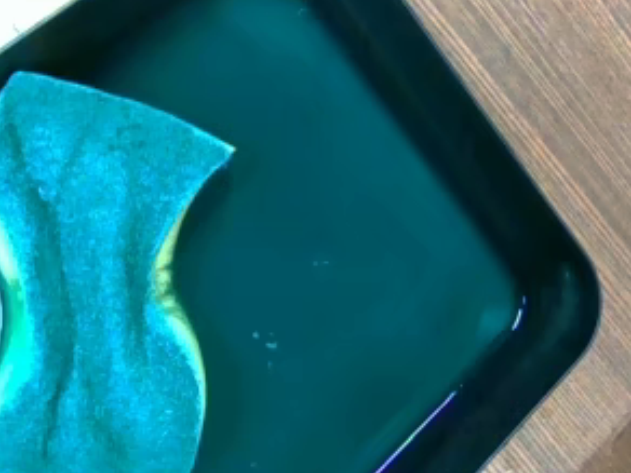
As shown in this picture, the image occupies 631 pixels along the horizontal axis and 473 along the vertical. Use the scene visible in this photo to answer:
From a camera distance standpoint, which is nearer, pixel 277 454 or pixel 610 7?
pixel 277 454

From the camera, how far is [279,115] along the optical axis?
0.817 ft

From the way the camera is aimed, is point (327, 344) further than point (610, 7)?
No

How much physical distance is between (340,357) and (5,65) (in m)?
0.14

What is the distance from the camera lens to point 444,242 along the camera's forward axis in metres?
0.27

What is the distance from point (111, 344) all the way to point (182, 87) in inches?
3.66

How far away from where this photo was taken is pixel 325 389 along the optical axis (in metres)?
0.25

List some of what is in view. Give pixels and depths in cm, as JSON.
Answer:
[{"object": "sponge", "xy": [91, 314], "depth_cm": 19.3}]

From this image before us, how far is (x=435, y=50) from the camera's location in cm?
23.0

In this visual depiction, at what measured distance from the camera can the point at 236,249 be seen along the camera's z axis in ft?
0.79

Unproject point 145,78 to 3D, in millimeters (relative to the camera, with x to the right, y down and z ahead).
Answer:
(-57, -53, 235)

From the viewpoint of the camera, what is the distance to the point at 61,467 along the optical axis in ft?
0.62

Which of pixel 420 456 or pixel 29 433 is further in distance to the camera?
pixel 420 456

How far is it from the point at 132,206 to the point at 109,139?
0.02 m

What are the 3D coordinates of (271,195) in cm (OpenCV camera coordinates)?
(-1.6, -1.4, 24.7)

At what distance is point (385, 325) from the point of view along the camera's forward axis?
10.12 inches

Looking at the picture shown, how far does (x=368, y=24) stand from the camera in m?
0.24

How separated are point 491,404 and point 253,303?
8.9 cm
